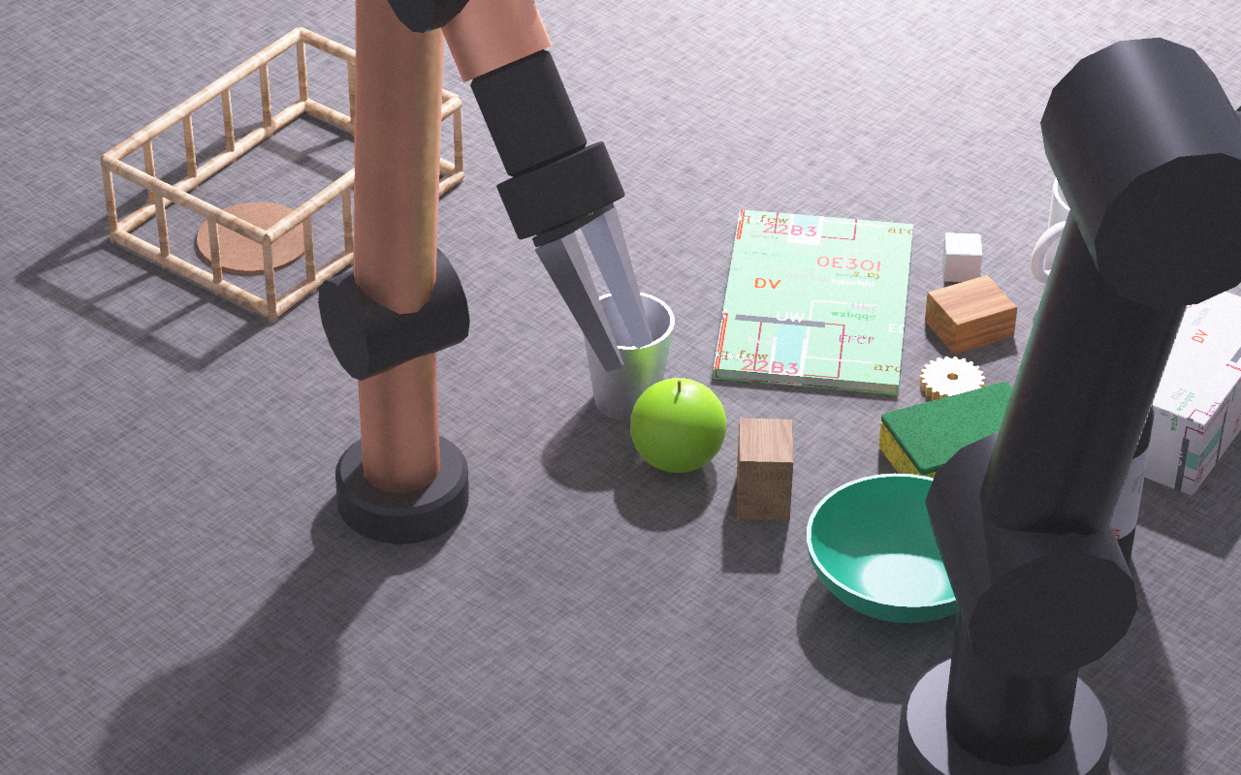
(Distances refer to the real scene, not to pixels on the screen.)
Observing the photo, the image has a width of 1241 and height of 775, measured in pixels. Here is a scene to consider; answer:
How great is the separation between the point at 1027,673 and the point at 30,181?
1044 millimetres

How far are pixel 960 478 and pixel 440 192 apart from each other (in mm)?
733

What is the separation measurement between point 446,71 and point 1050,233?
23.37 inches

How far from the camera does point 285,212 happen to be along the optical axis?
2.465m

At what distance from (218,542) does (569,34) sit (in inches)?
28.42

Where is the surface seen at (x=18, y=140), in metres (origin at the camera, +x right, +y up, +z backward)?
(-0.515, 0.211, -2.547)

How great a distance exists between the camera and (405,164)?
194.8cm

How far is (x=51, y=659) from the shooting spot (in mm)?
2067

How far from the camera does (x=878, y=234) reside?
243.8 centimetres

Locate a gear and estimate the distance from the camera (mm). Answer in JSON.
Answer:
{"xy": [950, 378], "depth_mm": 2307}

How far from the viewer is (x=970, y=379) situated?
229.8cm

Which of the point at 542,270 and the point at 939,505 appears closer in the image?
the point at 939,505

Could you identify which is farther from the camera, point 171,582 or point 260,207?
point 260,207

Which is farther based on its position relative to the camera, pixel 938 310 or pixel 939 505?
pixel 938 310

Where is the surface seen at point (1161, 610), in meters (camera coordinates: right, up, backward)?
(0.384, -0.159, -2.115)

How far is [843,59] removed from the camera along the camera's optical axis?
2.657m

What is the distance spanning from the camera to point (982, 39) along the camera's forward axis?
2.684 metres

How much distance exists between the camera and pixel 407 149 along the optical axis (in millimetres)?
1940
